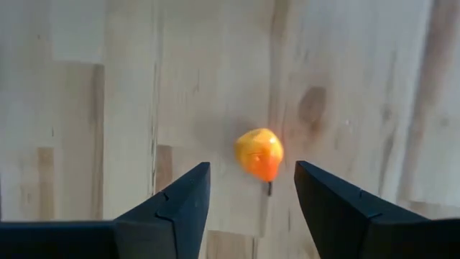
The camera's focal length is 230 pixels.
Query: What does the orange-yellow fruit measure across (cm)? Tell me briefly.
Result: Something like 3.2 cm.
